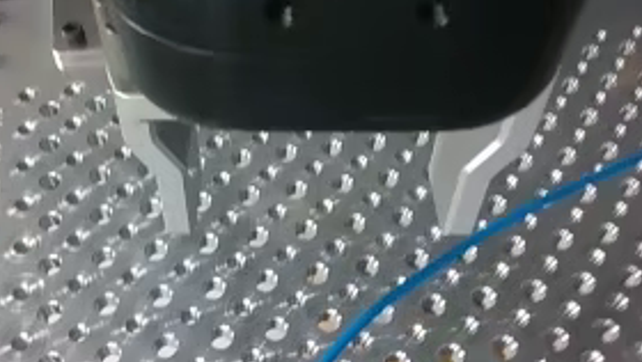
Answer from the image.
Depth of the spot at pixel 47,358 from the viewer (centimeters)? About 23.8 centimeters
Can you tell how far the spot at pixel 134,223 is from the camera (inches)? About 10.8 inches
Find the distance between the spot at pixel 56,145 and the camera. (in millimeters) About 296 millimeters
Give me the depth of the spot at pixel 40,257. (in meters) About 0.262 meters
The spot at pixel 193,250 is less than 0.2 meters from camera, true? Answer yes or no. No
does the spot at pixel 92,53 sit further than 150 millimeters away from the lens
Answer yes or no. Yes
